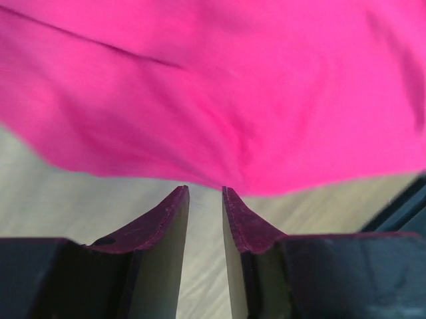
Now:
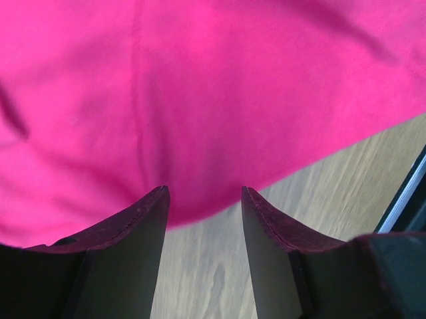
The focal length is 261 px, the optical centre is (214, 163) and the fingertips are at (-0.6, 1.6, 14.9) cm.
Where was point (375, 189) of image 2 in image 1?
[365, 208]
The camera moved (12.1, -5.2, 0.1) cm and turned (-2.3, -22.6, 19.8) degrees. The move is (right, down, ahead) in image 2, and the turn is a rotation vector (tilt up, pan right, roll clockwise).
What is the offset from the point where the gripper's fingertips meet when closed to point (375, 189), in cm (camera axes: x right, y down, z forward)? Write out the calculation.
Match in image 1: (365, 208)
Lens distortion: small
With the camera's turn undone = (365, 208) rotated by (2.3, 22.6, -19.8) degrees = (562, 115)
Parallax in x = 562 - 375 = 187 px
Pixels from centre = 562 - 214 = 348 px
Depth = (focal length * move right - pixels from centre * move ahead) / parallax = (261 * 12.1 - 348 * 0.1) / 187 = (3158.1 - 34.8) / 187 = 3123.3 / 187 = 16.7 cm
Right of the camera = (x - centre x) * depth / focal length = (375 - 214) * 16.7 / 261 = 10.3 cm
Down from the camera = (y - centre y) * depth / focal length = (189 - 163) * 16.7 / 261 = 1.7 cm
Offset = (right, down, depth) - fingertips = (10.3, 1.7, 16.7) - (-0.6, 1.6, 14.9) = (10.9, 0.1, 1.8) cm
Between the fingers? no
